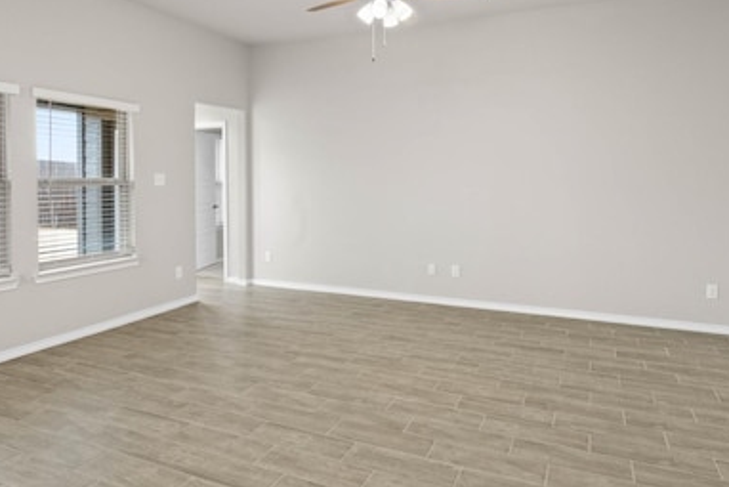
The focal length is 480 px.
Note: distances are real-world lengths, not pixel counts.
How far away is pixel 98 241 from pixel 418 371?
3.15 meters

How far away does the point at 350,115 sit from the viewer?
5.60 metres

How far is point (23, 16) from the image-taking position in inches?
144

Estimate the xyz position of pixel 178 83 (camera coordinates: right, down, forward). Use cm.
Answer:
(-196, -173, 505)

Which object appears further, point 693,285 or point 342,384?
point 693,285

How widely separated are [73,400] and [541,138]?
14.1 ft

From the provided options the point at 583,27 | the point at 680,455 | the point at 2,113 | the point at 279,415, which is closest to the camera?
the point at 680,455

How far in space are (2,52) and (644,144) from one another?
17.5ft

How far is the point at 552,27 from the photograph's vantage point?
445 cm

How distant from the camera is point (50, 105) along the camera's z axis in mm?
4012

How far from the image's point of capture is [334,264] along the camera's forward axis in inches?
233

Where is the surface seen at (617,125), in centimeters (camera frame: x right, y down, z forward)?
(239, -113, 434)

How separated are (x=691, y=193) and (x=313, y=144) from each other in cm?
401

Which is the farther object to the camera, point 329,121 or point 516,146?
point 329,121

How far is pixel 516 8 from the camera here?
449 cm

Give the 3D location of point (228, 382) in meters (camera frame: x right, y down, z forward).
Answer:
(-0.89, 0.89, 3.40)

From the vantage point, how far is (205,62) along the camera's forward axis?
17.6 feet

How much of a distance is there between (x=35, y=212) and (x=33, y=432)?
1.90 m

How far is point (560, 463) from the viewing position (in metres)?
2.40

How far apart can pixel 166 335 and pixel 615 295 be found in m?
4.09

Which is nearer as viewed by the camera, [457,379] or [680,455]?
[680,455]

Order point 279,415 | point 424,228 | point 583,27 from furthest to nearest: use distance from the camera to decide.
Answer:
point 424,228 > point 583,27 > point 279,415

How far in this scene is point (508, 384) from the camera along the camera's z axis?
3294 millimetres
